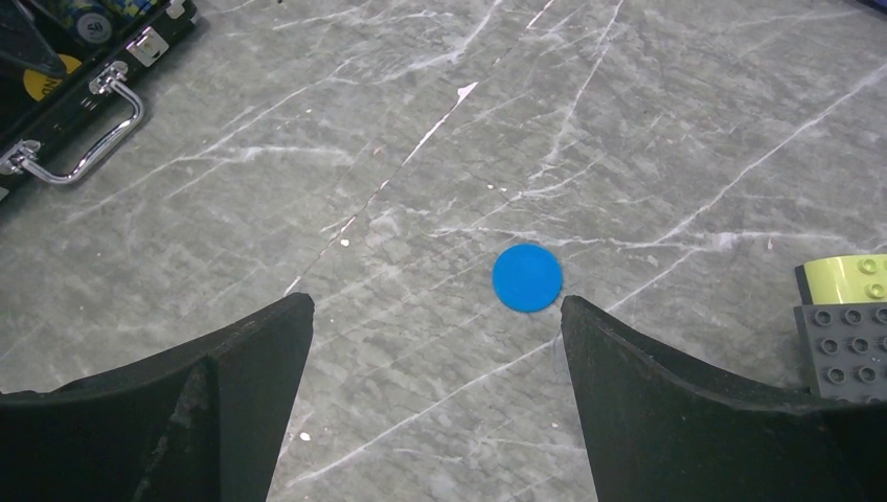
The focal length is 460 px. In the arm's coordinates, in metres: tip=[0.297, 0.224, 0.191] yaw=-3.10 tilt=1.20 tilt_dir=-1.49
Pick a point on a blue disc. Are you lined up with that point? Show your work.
Blue disc: pixel (527, 277)
Where the gripper would land, going straight down: (470, 358)
Error right in the image ≈ 0.042 m
Error up in the image ≈ 0.055 m
Image right, in the arm's axes = (cos(yaw), sin(yaw)) = (cos(-3.10), sin(-3.10)) = (-0.999, -0.042)
Image up, in the arm's axes = (-sin(yaw), cos(yaw)) = (0.042, -0.999)
Move = error right * image right + error up * image up = 0.042 * (-0.999, -0.042) + 0.055 * (0.042, -0.999) = (-0.040, -0.057) m
New position = tip + move = (0.297, 0.224) + (-0.040, -0.057) = (0.257, 0.167) m
Length of the move = sqrt((-0.040)^2 + (-0.057)^2) = 0.070 m
Lined up (within 0.02 m)? 0.070 >= 0.02, so no
